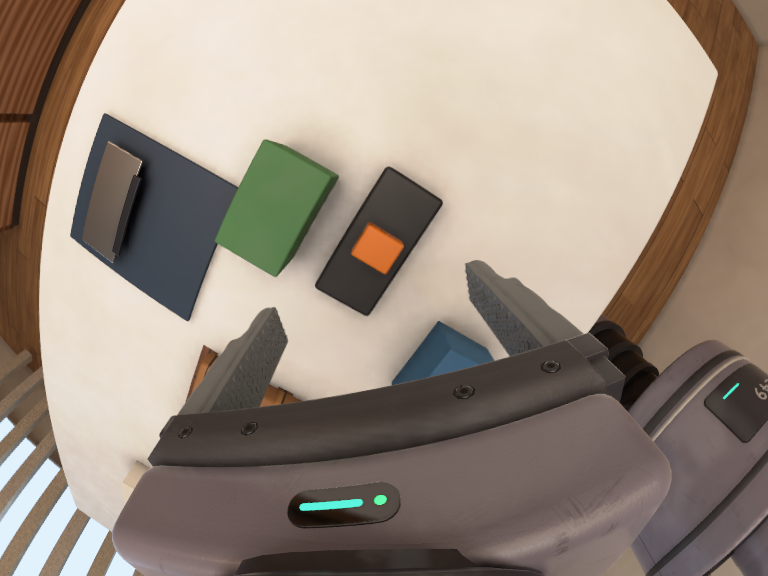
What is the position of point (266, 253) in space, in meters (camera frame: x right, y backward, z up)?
(-0.090, -0.238, 0.026)

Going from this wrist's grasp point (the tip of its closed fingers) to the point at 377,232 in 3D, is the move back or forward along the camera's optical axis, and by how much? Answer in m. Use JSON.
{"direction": "forward", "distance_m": 0.078}

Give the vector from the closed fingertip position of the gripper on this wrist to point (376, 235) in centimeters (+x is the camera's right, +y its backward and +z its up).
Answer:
(0.0, -7.9, 5.2)

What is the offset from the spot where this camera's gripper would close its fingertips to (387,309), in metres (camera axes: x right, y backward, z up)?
(0.010, -0.138, -0.012)

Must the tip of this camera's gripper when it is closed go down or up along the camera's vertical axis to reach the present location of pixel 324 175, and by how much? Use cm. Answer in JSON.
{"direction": "up", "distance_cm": 8.9}

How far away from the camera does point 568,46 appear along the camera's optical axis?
0.764 ft

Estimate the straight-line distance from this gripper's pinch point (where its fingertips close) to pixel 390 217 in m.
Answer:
0.116

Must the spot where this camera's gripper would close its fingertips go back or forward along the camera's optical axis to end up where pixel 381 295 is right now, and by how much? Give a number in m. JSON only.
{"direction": "forward", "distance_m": 0.117}

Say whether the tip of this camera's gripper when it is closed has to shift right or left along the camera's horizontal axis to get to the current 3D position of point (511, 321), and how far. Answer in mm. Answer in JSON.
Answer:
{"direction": "right", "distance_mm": 55}

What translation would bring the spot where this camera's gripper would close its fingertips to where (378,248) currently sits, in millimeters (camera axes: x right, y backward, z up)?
(2, -83, 42)

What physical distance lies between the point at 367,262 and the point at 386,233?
0.095ft

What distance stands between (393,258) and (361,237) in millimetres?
32

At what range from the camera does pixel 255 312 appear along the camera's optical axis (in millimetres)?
319

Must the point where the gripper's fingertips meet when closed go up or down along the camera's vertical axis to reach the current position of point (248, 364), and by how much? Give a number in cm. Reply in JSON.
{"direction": "down", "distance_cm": 2.5}

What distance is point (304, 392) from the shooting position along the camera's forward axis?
355 millimetres

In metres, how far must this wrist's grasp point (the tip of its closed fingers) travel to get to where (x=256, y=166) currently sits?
0.134

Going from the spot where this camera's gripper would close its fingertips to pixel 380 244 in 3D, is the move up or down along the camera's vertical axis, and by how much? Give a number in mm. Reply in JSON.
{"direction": "up", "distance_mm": 45}

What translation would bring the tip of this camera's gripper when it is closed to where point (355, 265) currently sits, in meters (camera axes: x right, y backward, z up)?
(-0.019, -0.106, 0.029)

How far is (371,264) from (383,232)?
2.9 cm

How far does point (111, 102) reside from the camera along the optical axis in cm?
22.9
